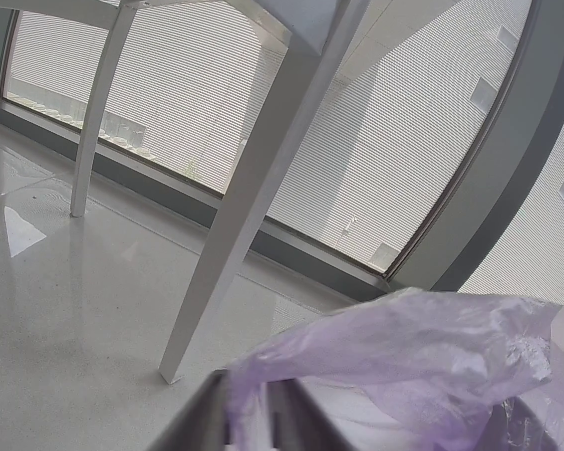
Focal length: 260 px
(1) How far is the point at (35, 203) from where the picture was taken?
Solution: 14.4 inches
(2) The point at (86, 76) and the point at (132, 259): which one is nearer to the camera?
Solution: the point at (132, 259)
(3) distance from camera to the point at (218, 122)?
Solution: 22.4 inches
(4) Estimate the distance between the camera and the point at (28, 130).
Solution: 20.6 inches
(5) What's the range from the camera to the point at (53, 354)?
Solution: 8.0 inches
